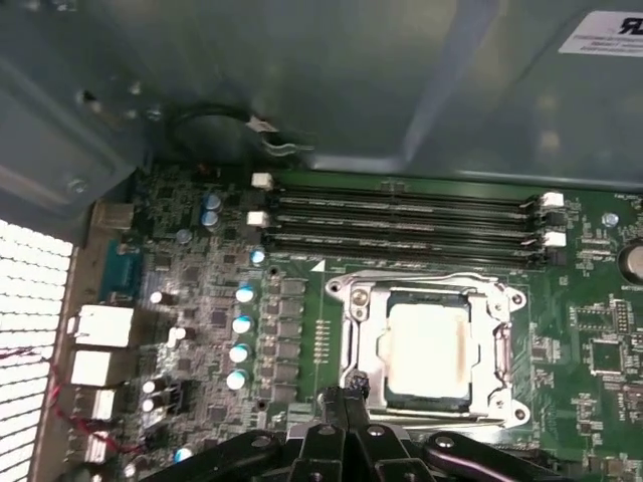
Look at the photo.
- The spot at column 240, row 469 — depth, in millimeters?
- Approx. 90 millimeters.
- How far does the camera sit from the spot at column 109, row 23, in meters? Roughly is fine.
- Approx. 0.11 meters.
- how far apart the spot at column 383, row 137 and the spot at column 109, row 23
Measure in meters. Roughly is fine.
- Approx. 0.12 meters.
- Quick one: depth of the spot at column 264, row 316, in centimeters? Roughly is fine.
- Approx. 20 centimeters.
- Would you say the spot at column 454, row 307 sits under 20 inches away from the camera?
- Yes.
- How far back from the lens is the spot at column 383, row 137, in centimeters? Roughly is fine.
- Approx. 19 centimeters.
